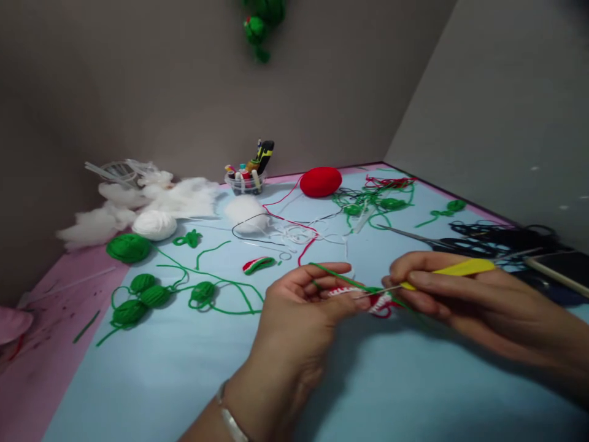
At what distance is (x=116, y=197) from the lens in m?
0.33

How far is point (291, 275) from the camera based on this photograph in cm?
19.8

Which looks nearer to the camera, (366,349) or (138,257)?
(366,349)

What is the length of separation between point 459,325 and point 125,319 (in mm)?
332

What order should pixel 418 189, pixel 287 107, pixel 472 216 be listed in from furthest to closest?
pixel 287 107 > pixel 418 189 > pixel 472 216

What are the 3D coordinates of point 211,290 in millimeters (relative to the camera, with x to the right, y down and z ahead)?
(-109, 125, 239)

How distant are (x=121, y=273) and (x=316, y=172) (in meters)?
0.46

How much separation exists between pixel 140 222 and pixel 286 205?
30.2 cm

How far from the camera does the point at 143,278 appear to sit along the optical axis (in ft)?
0.75

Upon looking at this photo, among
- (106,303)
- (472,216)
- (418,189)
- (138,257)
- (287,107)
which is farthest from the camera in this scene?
(287,107)

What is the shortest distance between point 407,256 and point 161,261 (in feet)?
1.08

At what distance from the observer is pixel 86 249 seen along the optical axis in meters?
0.28

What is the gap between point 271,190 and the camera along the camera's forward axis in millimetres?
501

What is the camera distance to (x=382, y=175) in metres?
0.55

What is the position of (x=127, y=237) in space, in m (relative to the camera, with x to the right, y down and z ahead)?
(-0.274, 0.038, 0.256)

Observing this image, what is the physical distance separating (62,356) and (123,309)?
0.310 ft

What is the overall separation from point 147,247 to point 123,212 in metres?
0.14

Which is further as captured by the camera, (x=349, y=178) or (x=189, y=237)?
(x=349, y=178)

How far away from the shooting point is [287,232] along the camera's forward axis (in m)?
0.36

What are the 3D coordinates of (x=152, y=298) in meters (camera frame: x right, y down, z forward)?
(-0.182, 0.138, 0.210)

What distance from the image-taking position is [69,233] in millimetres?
256

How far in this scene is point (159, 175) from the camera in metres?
0.39
